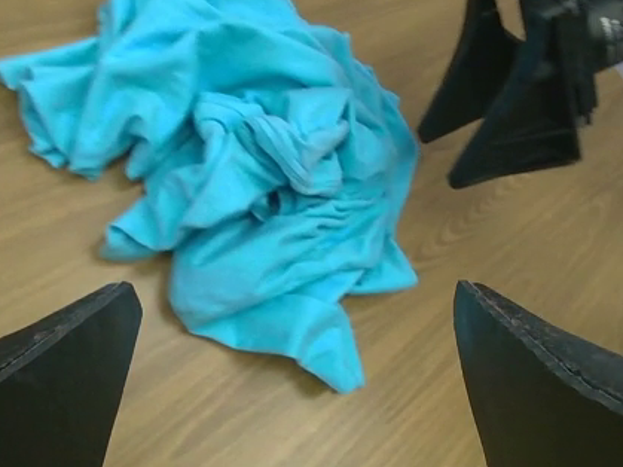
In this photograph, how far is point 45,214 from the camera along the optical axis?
32.7cm

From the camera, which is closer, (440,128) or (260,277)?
(260,277)

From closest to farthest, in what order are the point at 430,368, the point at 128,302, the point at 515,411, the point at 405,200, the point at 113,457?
the point at 515,411 < the point at 128,302 < the point at 113,457 < the point at 430,368 < the point at 405,200

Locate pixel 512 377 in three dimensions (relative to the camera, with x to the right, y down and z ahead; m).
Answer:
(0.037, 0.026, 0.107)

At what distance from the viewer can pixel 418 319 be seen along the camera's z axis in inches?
16.88

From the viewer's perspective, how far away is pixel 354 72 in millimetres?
434

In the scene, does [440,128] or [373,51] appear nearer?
[440,128]

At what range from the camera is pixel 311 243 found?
360 mm

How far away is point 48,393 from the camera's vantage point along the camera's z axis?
0.10 metres

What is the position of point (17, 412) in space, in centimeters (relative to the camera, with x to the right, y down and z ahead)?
(-4.6, 2.8, 9.1)

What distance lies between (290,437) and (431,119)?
239 millimetres

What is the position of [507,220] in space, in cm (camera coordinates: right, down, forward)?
(17.4, -1.1, 51.3)

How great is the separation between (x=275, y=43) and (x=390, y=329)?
20.9cm

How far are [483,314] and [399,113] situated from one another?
36.5 centimetres

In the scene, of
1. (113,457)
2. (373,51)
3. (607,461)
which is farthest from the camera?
(373,51)

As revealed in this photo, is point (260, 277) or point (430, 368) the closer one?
point (260, 277)

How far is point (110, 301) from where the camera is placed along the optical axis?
5.21 inches

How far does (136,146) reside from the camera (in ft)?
1.16

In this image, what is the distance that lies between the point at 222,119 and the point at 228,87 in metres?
0.05

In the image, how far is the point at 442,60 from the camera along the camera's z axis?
547mm

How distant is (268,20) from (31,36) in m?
0.15

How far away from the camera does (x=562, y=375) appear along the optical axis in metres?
0.09

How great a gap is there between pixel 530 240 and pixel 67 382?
1.563 feet
